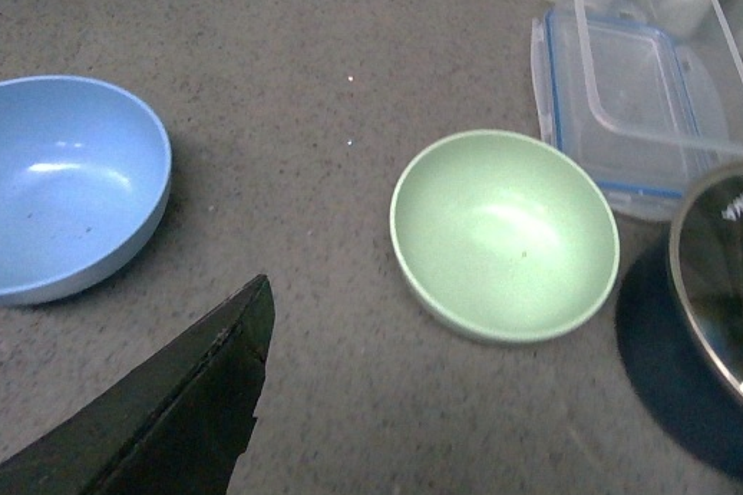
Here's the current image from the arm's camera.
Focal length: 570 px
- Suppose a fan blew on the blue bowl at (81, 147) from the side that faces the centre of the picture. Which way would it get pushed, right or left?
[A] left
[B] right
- [A] left
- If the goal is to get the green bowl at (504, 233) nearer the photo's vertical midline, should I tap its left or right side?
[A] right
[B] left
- [A] right
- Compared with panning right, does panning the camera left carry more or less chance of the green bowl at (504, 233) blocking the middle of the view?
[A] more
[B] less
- [B] less
